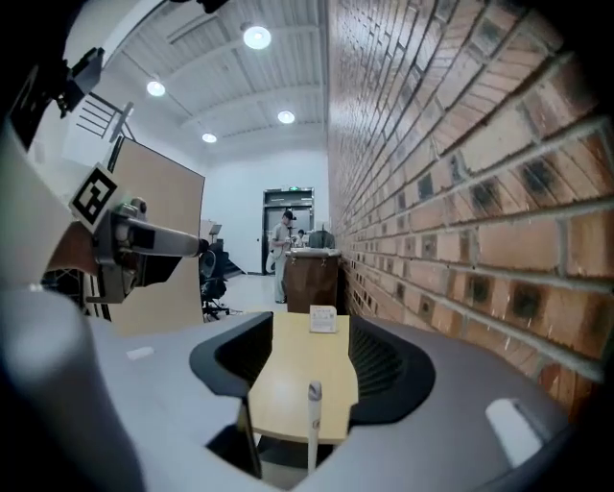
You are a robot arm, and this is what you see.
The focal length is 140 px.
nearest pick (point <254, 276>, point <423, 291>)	Point <423, 291>.
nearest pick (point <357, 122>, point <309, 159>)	Point <357, 122>.
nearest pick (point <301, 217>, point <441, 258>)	Point <441, 258>.
